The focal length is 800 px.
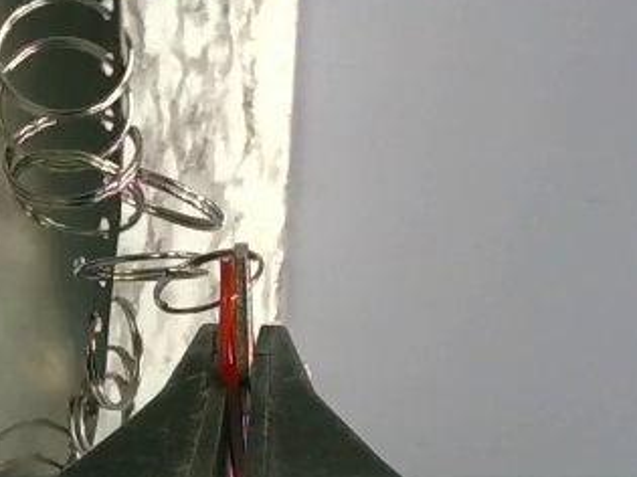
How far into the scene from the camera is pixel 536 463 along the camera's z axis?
0.745m

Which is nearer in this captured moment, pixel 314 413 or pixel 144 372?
pixel 314 413

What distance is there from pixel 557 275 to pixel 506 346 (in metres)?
0.083

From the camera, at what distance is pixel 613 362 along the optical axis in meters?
0.713

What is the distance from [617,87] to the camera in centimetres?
71.3

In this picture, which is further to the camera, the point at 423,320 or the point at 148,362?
the point at 423,320

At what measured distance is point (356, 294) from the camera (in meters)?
0.845

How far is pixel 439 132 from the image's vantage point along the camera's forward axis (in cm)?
80.0

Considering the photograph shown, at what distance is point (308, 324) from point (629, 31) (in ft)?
1.416

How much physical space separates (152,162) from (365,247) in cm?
25.4

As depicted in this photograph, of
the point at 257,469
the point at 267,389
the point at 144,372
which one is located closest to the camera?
the point at 257,469

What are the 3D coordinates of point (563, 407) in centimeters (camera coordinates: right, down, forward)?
(22.2, 15.4, 73.4)

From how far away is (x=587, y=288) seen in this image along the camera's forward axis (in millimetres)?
725

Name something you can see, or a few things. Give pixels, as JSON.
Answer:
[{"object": "thin red key", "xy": [229, 300]}]

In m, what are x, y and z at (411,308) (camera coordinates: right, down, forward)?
(0.094, 0.071, 0.813)

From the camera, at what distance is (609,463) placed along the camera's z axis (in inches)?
28.06

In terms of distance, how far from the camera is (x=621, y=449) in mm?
708

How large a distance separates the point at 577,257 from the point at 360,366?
0.250 meters
